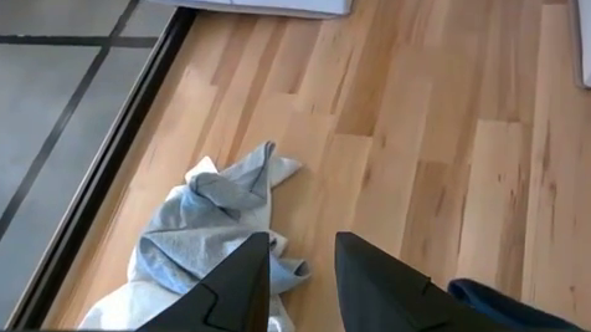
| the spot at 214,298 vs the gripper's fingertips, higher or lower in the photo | Lower |
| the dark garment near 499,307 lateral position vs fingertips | Right 0.152 meters |
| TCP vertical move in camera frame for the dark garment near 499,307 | Down |
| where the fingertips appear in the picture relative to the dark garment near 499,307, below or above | Above |
